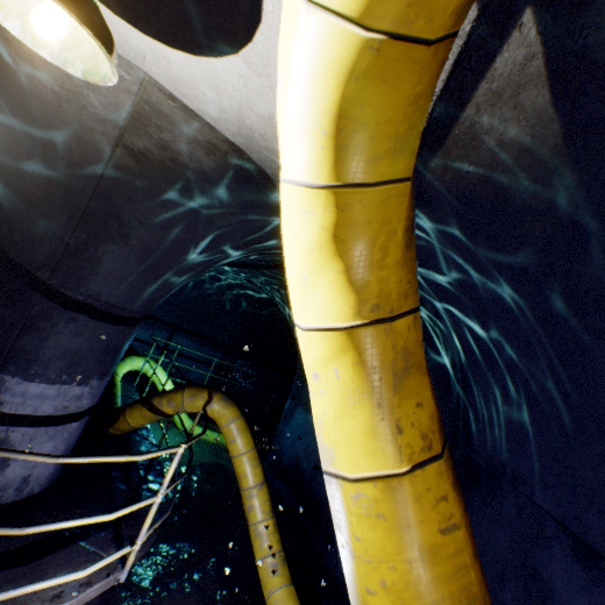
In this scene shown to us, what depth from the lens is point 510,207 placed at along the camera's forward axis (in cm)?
187

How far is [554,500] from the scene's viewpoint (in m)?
2.53

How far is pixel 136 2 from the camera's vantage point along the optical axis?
5.46 ft

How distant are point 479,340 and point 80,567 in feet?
13.8

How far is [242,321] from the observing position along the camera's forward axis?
44.3 ft

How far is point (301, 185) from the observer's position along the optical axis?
1.02m

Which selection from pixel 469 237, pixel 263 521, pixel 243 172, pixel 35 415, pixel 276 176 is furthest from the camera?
pixel 263 521

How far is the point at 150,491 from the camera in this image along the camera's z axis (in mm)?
5270

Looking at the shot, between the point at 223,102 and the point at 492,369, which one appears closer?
the point at 223,102

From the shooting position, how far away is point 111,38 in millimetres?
1228

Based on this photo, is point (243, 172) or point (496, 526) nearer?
point (243, 172)

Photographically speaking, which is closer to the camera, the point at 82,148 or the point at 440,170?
the point at 440,170

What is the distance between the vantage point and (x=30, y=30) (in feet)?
4.42

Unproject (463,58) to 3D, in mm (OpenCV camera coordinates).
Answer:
(621, -939, 1385)

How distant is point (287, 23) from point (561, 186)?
1316 mm

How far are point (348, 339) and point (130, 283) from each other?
3.57 m

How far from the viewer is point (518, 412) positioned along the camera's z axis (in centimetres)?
309

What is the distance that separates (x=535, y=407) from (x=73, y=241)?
4.13m

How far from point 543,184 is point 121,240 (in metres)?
3.46

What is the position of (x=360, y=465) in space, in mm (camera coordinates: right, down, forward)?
(168, 473, 1103)

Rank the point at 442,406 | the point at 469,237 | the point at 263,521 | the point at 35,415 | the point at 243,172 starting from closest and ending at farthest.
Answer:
the point at 469,237 → the point at 243,172 → the point at 35,415 → the point at 442,406 → the point at 263,521

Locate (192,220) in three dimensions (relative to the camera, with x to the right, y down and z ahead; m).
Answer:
(-1.10, -0.83, 3.71)

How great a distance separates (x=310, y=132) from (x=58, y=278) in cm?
355
